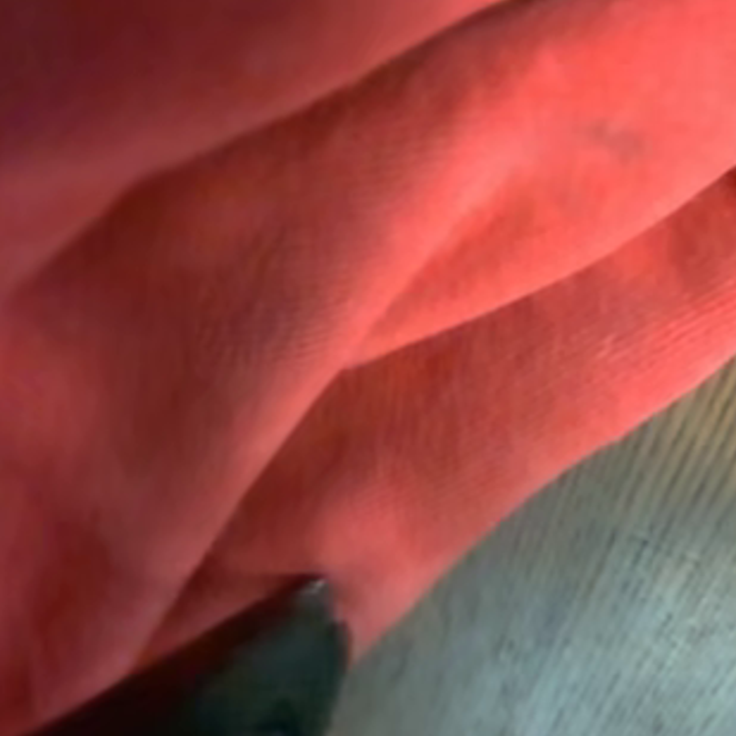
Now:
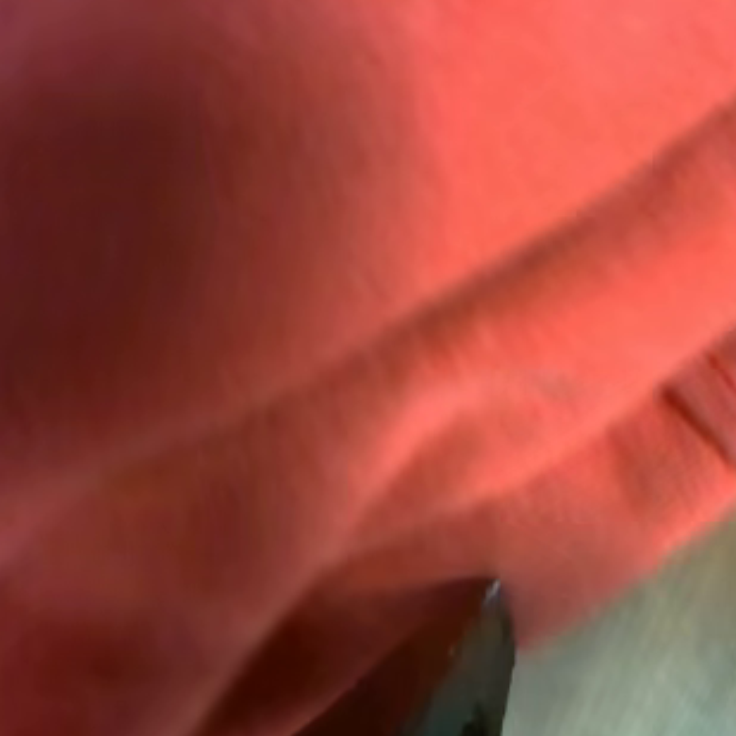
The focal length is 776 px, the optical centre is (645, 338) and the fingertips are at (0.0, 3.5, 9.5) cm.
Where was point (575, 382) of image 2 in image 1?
[647, 137]
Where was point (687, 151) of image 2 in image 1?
out of view
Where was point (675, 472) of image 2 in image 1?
out of view
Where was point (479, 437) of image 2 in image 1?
[532, 205]
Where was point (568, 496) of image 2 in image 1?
[617, 286]
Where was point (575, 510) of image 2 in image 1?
[624, 302]
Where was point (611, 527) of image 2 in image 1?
[666, 323]
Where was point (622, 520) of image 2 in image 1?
[680, 316]
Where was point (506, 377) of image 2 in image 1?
[570, 127]
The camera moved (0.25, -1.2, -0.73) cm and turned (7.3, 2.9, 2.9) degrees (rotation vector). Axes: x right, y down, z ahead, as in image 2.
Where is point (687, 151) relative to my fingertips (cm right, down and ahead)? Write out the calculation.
In image 1: out of view, so can't triangulate
Depth ≈ 7.8 cm
Right of the camera = (x - centre x) * depth / focal length = (687 - 645) * 7.8 / 776 = 0.4 cm
Down from the camera = (y - centre y) * depth / focal length = (151 - 338) * 7.8 / 776 = -1.9 cm
From the fingertips = (right, down, depth) - fingertips = (0.4, -1.9, 7.8) - (0.0, 3.5, 9.5) = (0.4, -5.4, -1.7) cm
Between the fingers? no
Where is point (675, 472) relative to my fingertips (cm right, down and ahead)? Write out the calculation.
In image 1: out of view, so can't triangulate
Depth ≈ 9.2 cm
Right of the camera = (x - centre x) * depth / focal length = (675 - 645) * 9.2 / 776 = 0.4 cm
Down from the camera = (y - centre y) * depth / focal length = (472 - 338) * 9.2 / 776 = 1.6 cm
From the fingertips = (right, down, depth) - fingertips = (0.4, 1.6, 9.2) - (0.0, 3.5, 9.5) = (0.4, -1.9, -0.3) cm
Between the fingers? no
